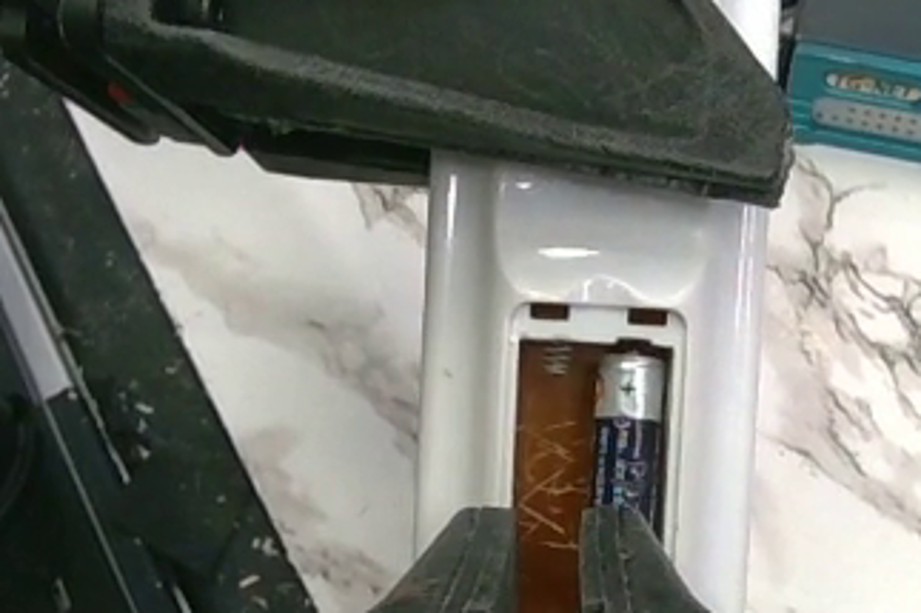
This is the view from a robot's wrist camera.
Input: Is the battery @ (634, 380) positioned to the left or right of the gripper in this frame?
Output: Right
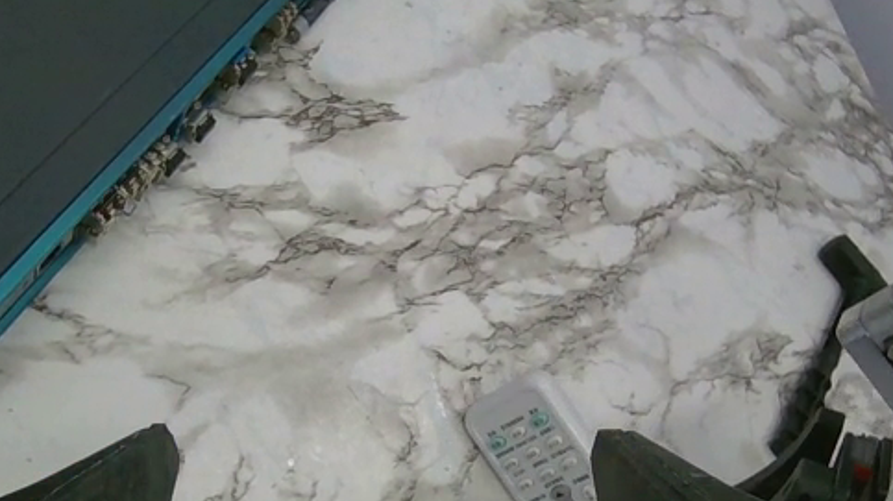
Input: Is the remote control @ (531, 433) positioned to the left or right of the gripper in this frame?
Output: Right
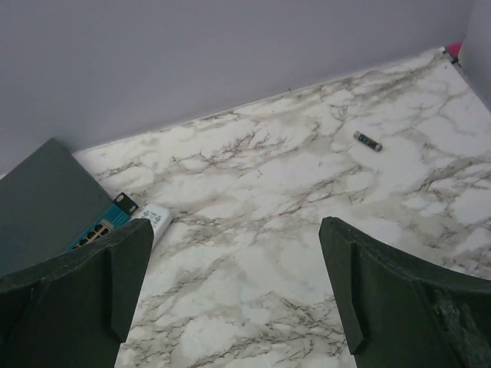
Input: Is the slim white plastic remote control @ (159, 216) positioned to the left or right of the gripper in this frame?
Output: Left
